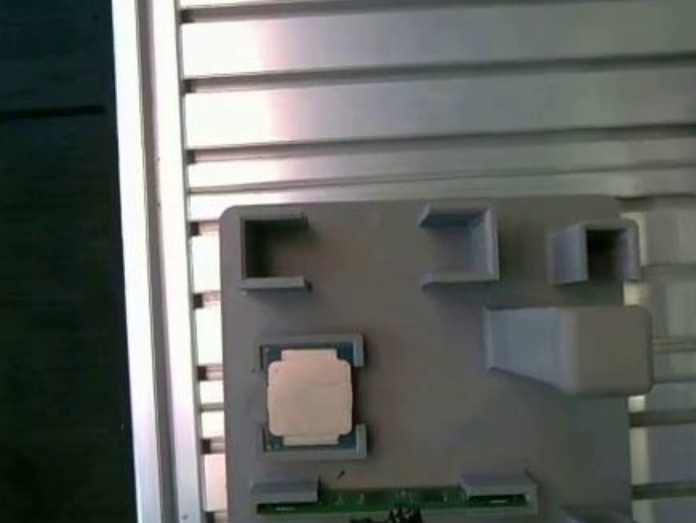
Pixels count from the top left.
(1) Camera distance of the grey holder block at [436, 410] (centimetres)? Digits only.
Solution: 33.9
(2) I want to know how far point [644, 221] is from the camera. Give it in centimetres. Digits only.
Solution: 35.5
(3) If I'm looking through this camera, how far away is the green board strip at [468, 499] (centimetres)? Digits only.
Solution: 31.7
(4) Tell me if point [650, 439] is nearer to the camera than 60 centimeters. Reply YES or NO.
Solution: YES
